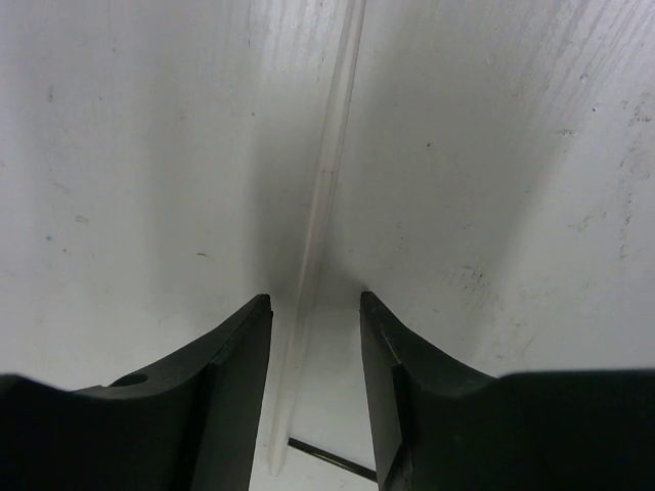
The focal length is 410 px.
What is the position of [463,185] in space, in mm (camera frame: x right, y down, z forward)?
(41, -19, 123)

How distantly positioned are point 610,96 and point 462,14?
45 millimetres

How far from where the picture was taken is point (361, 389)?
182mm

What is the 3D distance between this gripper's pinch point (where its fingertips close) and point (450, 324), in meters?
0.053

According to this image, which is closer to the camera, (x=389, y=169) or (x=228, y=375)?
(x=228, y=375)

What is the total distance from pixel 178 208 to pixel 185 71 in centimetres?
4.5

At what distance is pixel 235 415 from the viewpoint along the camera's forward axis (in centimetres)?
9.1

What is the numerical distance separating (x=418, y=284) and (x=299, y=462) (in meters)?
0.142

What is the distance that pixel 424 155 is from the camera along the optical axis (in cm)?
11.8

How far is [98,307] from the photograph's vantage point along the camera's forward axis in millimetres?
168

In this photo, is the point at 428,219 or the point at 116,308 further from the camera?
the point at 116,308

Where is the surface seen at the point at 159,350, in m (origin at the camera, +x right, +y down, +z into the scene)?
(-0.077, 0.046, 0.181)

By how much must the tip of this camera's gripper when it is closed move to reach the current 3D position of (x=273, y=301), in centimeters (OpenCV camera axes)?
(-1.6, 0.1, 0.8)

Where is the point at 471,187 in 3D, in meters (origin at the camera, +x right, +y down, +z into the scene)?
(0.043, -0.018, 0.122)

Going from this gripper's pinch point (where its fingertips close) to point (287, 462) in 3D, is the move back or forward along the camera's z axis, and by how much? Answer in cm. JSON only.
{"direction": "forward", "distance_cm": 7.8}

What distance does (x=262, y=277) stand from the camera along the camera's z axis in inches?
5.93

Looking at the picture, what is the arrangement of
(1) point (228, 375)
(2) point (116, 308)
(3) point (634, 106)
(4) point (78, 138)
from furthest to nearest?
(2) point (116, 308) → (4) point (78, 138) → (3) point (634, 106) → (1) point (228, 375)

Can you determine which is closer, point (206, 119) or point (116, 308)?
point (206, 119)

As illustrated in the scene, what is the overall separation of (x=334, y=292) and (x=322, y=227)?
0.028m

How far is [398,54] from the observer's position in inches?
4.09

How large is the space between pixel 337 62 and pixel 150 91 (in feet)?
0.178

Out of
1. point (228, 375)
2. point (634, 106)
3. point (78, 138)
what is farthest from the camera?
point (78, 138)

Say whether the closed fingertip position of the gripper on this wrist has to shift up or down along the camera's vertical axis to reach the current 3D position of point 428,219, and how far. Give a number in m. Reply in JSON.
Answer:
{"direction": "up", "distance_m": 0.029}

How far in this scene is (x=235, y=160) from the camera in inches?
4.91

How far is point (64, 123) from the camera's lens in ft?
0.404

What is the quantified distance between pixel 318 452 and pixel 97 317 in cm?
13.1

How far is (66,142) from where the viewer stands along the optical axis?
0.127 metres
